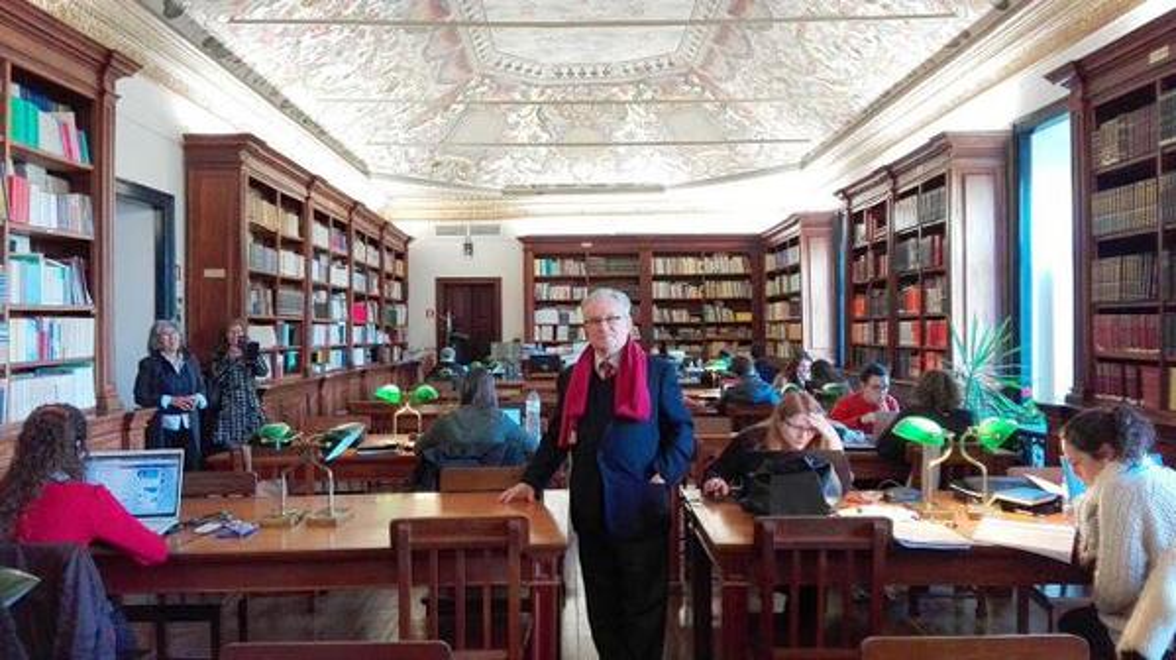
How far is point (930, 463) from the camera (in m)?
2.973
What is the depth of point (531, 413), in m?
5.473
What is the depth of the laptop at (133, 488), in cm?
295.9
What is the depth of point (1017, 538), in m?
2.768
